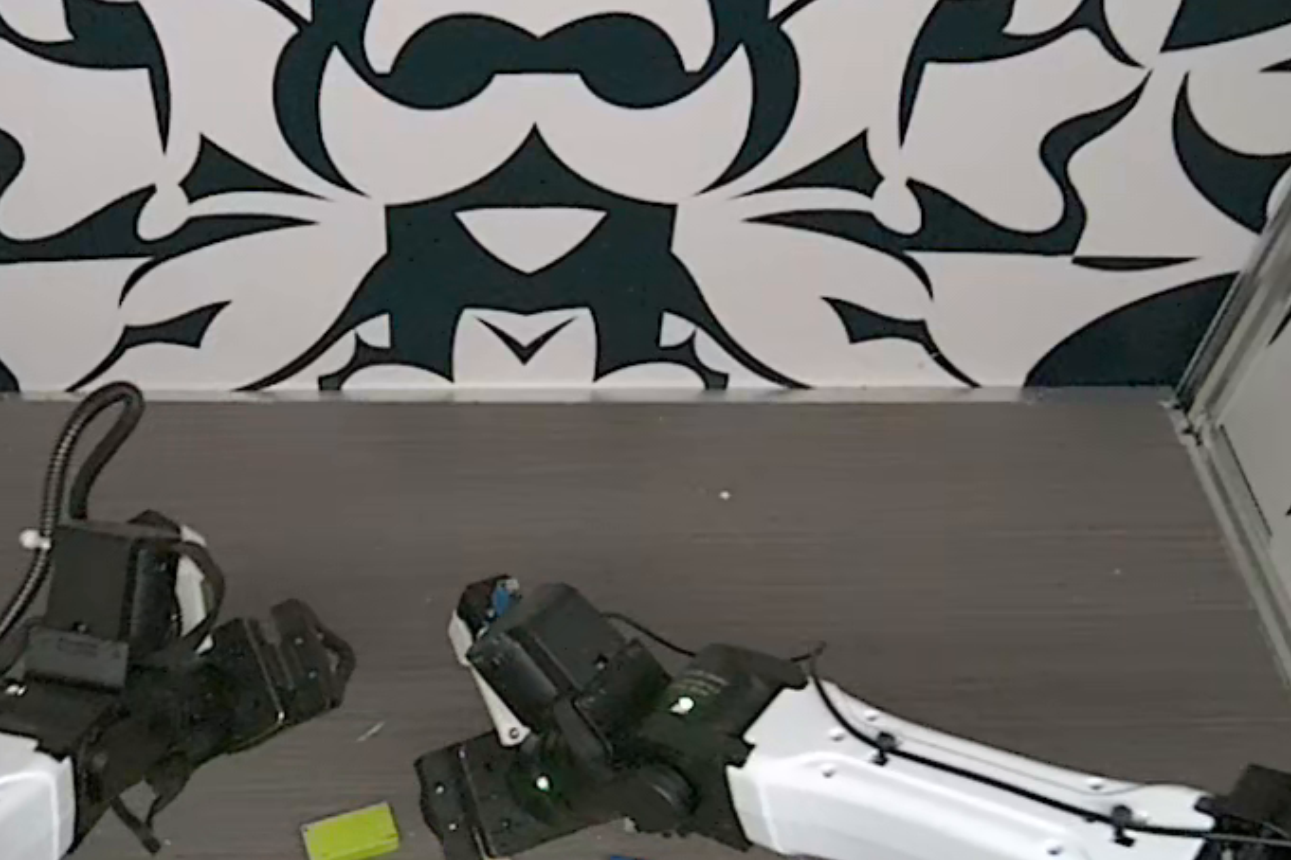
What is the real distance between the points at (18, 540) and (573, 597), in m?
0.270
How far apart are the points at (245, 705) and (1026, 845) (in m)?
0.422
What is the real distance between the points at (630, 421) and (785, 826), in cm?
69.8
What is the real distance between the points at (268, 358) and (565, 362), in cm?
25.9
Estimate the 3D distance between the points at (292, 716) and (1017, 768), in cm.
39.1
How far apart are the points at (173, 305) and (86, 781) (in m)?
0.656
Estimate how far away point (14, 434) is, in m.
1.269
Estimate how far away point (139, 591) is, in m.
0.704
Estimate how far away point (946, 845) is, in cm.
54.3
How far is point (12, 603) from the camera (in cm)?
69.5
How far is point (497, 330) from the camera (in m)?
1.232
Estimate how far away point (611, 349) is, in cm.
125.1
